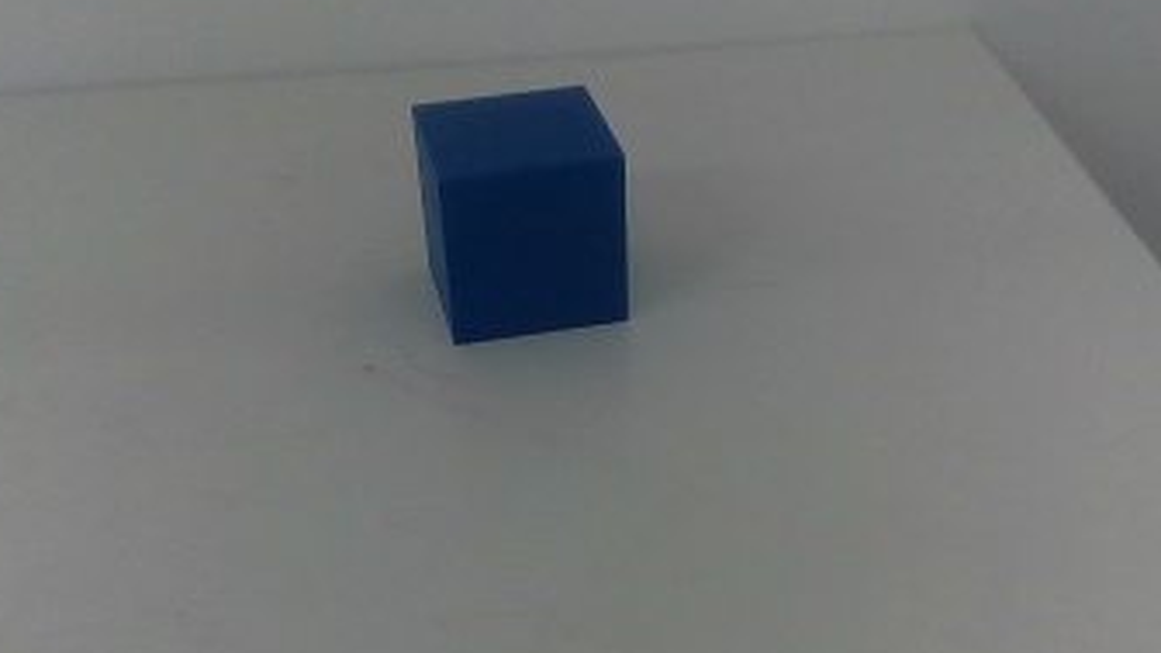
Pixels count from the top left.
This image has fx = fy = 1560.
How wide does the blue cube @ column 526, row 212 measure?
5.5 cm
